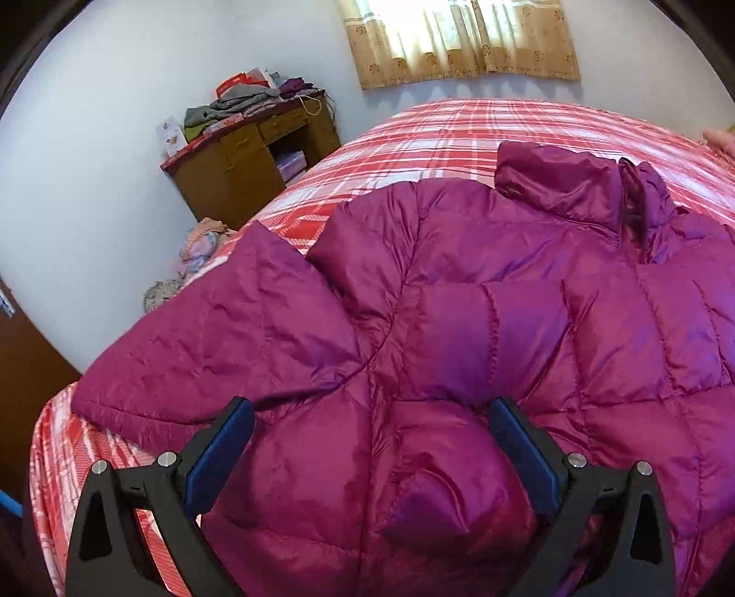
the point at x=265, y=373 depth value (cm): 12.5
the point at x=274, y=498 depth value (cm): 9.1
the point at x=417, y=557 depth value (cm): 7.1
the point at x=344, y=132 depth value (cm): 188.2
